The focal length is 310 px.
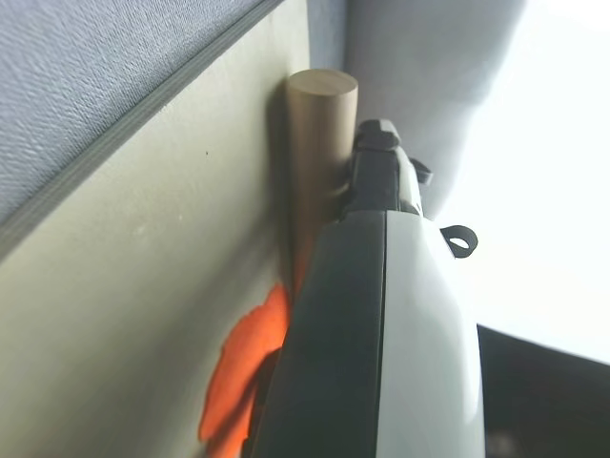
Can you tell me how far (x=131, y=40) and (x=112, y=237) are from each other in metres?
0.040

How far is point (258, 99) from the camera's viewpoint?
3.99 inches

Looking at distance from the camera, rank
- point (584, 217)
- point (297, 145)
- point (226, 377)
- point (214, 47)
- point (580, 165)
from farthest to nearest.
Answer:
point (584, 217) > point (580, 165) > point (226, 377) > point (297, 145) > point (214, 47)

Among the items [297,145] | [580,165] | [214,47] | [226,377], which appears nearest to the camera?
[214,47]

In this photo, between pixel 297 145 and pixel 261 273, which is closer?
pixel 297 145

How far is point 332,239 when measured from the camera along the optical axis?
0.247ft

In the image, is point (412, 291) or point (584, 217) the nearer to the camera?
point (412, 291)

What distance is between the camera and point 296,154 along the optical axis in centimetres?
11.2

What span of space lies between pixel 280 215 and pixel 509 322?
17.57 inches

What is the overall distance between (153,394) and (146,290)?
0.035m

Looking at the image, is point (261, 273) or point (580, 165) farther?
point (580, 165)

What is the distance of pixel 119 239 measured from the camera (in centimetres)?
6.3

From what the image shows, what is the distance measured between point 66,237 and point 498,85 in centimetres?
24.1

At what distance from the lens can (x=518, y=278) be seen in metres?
0.367

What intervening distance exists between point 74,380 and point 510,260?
0.383 metres

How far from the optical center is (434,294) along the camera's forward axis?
0.065 m

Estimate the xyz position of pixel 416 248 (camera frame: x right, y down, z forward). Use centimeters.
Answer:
(2.0, 0.2, 7.1)

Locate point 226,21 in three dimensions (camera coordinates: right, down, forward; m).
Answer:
(-0.029, -0.062, 0.085)

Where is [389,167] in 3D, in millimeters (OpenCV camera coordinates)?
(19, -24, 100)

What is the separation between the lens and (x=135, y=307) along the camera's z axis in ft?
0.236

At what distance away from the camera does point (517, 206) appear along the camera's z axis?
287 millimetres

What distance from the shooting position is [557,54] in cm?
18.5
